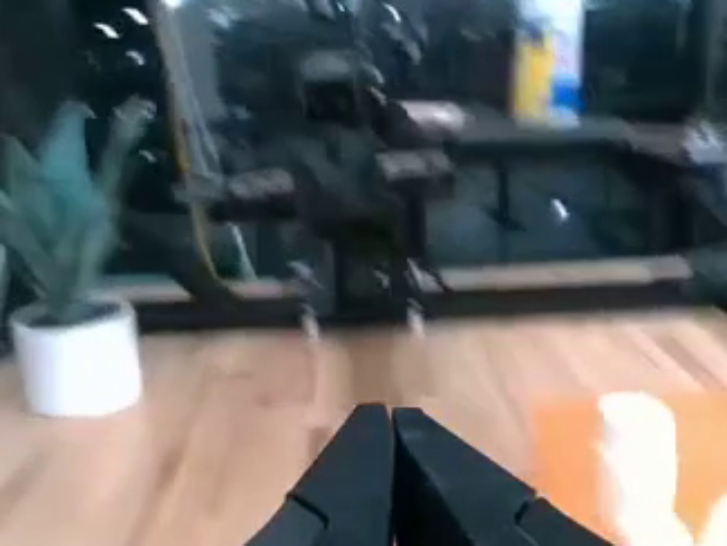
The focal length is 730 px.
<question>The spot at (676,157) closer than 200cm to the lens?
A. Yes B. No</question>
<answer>B</answer>
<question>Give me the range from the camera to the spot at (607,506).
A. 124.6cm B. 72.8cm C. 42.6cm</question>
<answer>C</answer>
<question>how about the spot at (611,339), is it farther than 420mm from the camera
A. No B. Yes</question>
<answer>B</answer>
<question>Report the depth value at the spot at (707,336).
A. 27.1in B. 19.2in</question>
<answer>A</answer>
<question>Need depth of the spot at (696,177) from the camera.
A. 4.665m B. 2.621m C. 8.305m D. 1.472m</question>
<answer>B</answer>
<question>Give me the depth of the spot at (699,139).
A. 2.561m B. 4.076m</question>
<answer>A</answer>
